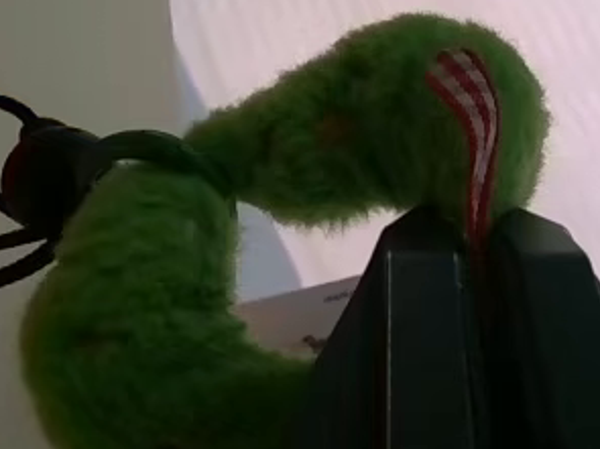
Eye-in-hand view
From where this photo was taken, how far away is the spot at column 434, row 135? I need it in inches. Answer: 4 in
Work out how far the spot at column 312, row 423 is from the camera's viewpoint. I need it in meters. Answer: 0.07 m
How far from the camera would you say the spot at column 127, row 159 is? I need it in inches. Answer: 4 in
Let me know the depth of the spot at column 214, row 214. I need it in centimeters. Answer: 11 cm
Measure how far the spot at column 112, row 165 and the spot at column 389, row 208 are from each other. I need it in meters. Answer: 0.04 m
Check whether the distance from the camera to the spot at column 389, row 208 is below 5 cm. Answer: no
